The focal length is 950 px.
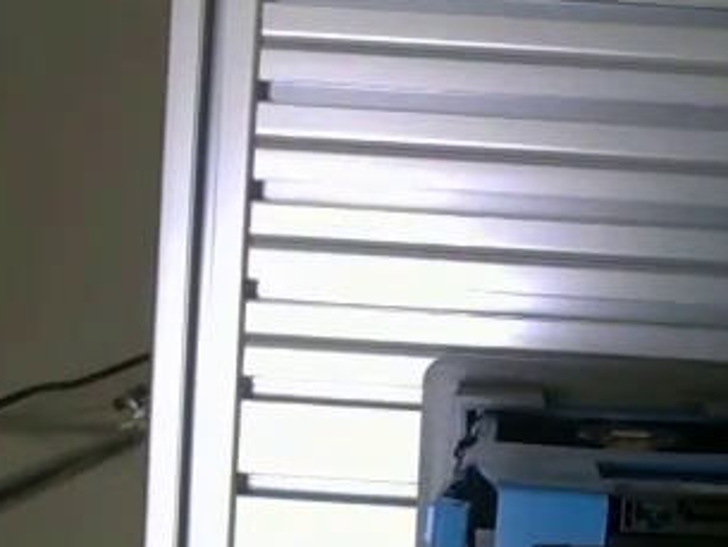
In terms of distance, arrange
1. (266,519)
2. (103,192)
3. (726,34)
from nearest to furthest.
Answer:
(726,34) < (266,519) < (103,192)

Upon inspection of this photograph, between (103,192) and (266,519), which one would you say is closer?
(266,519)

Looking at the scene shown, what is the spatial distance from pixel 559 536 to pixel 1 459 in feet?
3.878

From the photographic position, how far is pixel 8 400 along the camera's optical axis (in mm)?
1278

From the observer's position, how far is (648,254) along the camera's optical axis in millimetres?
367

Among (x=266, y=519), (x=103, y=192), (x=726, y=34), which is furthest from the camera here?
(x=103, y=192)

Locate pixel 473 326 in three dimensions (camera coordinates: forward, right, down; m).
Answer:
(0.378, 0.045, 0.021)

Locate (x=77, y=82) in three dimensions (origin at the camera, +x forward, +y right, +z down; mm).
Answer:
(1265, -355, -240)

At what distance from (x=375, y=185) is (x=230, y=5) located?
0.305 feet

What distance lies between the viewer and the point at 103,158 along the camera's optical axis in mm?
1258

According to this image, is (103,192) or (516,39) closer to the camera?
(516,39)

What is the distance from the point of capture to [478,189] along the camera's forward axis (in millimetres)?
378

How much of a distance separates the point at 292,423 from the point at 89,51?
988mm

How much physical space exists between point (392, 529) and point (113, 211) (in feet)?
3.107

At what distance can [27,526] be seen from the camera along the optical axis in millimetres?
1278

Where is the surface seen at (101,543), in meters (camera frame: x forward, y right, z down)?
(1.260, -0.333, 0.349)

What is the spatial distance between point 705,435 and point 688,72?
149 millimetres

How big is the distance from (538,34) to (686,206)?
91mm

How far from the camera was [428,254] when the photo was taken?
1.251 ft

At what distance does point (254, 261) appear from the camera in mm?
392

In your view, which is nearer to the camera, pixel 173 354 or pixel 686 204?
pixel 686 204

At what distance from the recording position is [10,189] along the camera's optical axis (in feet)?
4.198

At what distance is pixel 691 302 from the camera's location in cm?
36.4
